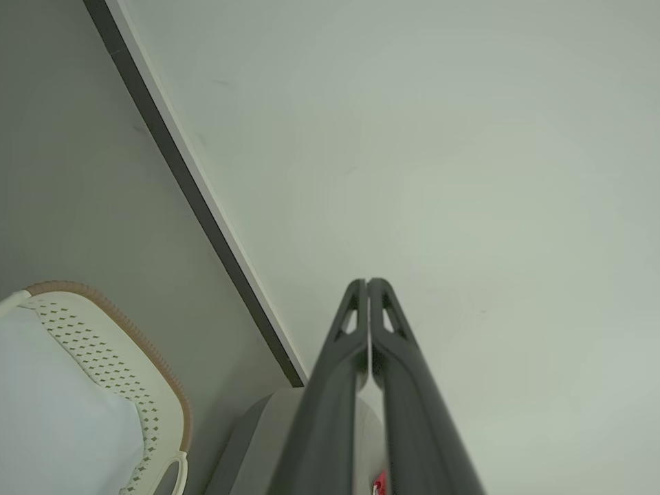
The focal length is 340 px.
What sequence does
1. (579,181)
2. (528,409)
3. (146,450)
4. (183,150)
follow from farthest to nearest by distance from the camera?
(528,409)
(183,150)
(579,181)
(146,450)

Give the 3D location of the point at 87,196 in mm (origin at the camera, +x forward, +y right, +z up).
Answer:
(556, -380, 79)

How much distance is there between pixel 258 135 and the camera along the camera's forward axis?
66.6cm

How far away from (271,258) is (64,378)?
44.3 centimetres

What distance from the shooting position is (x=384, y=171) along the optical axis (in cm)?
64.8

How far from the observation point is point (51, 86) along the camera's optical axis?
0.530m

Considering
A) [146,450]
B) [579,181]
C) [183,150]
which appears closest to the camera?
[146,450]

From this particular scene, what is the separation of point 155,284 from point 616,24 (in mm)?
882

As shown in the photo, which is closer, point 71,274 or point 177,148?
point 71,274

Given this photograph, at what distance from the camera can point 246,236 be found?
78.4 cm

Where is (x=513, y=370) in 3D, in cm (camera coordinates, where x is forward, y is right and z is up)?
(81.6, 47.8, -32.3)

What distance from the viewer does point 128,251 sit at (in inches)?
23.93

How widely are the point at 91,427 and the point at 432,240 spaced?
0.639 meters

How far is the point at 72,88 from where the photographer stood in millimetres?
560

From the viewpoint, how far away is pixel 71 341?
426 millimetres

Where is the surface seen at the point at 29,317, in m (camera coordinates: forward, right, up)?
(0.393, -0.340, -0.080)

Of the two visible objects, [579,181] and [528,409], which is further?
[528,409]

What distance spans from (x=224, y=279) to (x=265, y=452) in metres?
0.396

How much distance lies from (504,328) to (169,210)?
0.792m

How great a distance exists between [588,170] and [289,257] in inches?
24.73

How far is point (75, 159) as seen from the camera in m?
0.548

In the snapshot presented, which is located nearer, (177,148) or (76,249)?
(76,249)

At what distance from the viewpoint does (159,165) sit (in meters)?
0.705
